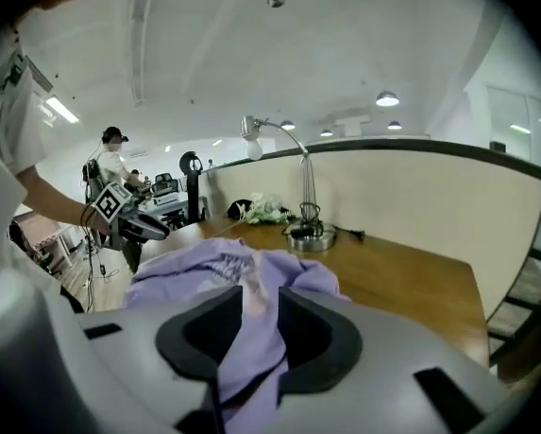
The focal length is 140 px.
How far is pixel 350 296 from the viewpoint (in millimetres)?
223

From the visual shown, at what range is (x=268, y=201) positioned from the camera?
534 mm

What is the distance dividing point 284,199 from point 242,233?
23.9cm

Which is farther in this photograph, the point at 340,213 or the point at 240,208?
the point at 240,208

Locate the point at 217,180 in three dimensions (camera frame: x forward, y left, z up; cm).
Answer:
(110.4, 43.2, 30.4)

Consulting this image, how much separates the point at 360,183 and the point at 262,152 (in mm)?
303

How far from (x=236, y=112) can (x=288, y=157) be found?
14.664 ft

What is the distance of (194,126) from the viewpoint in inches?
139.09

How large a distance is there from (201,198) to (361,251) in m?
1.58

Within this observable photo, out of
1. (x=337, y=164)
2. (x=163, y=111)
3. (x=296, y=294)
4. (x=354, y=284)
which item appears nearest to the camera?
(x=296, y=294)

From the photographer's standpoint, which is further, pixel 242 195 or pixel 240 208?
pixel 242 195

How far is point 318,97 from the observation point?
3606 millimetres

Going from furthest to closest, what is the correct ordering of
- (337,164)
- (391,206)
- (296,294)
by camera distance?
(337,164)
(391,206)
(296,294)

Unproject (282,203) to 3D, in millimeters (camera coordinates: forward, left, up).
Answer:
(634, -55, 59)

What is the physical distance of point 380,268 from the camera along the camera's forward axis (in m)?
0.27

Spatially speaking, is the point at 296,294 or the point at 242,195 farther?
the point at 242,195

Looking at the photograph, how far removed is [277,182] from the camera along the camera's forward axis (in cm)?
62.6

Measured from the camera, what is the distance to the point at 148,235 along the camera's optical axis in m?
0.28

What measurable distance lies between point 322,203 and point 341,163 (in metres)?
0.15

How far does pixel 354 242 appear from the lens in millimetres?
378

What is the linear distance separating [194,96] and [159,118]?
1.12 meters

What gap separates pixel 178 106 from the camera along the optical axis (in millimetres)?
2759

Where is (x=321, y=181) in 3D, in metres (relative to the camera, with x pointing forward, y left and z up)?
(0.472, -0.176, 0.123)
